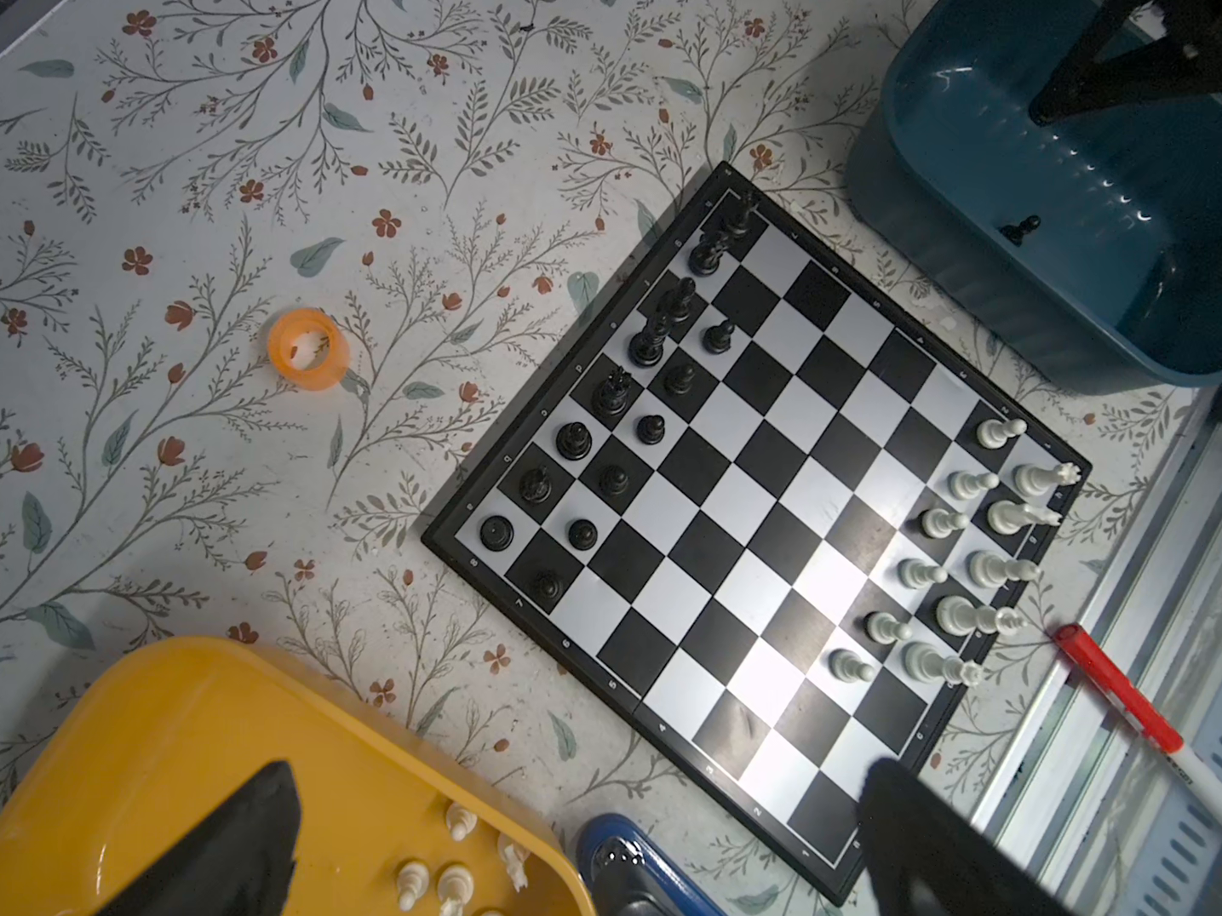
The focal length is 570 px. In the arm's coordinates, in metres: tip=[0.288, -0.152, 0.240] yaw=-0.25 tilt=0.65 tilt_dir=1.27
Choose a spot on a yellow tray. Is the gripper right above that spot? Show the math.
Yellow tray: pixel (199, 707)
Going straight down, the gripper lands at: (555, 647)
Error right in the image ≈ -0.183 m
Error up in the image ≈ -0.027 m
Image right, in the arm's axes = (cos(yaw), sin(yaw)) = (cos(-0.25), sin(-0.25)) = (0.969, -0.247)
Image up, in the arm's axes = (-sin(yaw), cos(yaw)) = (0.247, 0.969)
Move = error right × image right + error up × image up = -0.183 × (0.969, -0.247) + (-0.027) × (0.247, 0.969) = (-0.184, 0.019) m
Goal = tip + move = (0.288, -0.152) + (-0.184, 0.019) = (0.104, -0.133) m
Distance to move = √((-0.184)² + 0.019²) = 0.185 m
Lined up (within 0.02 m)? 0.185 ≥ 0.02, so no
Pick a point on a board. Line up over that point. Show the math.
Board: pixel (756, 534)
Going straight down, the gripper lands at: (555, 647)
Error right in the image ≈ 0.112 m
Error up in the image ≈ 0.056 m
Image right, in the arm's axes = (cos(yaw), sin(yaw)) = (cos(-0.25), sin(-0.25)) = (0.969, -0.247)
Image up, in the arm's axes = (-sin(yaw), cos(yaw)) = (0.247, 0.969)
Move = error right × image right + error up × image up = 0.112 × (0.969, -0.247) + 0.056 × (0.247, 0.969) = (0.122, 0.027) m
Goal = tip + move = (0.288, -0.152) + (0.122, 0.027) = (0.410, -0.125) m
Distance to move = √(0.122² + 0.027²) = 0.125 m
Lined up already (within 0.02 m)? 0.125 ≥ 0.02, so no
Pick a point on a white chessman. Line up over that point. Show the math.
White chessman: pixel (932, 665)
Going straight down, the gripper lands at: (555, 647)
Error right in the image ≈ 0.201 m
Error up in the image ≈ -0.010 m
Image right, in the arm's axes = (cos(yaw), sin(yaw)) = (cos(-0.25), sin(-0.25)) = (0.969, -0.247)
Image up, in the arm's axes = (-sin(yaw), cos(yaw)) = (0.247, 0.969)
Move = error right × image right + error up × image up = 0.201 × (0.969, -0.247) + (-0.010) × (0.247, 0.969) = (0.192, -0.059) m
Goal = tip + move = (0.288, -0.152) + (0.192, -0.059) = (0.480, -0.211) m
Distance to move = √(0.192² + (-0.059)²) = 0.201 m
Lined up already (within 0.02 m)? 0.201 ≥ 0.02, so no
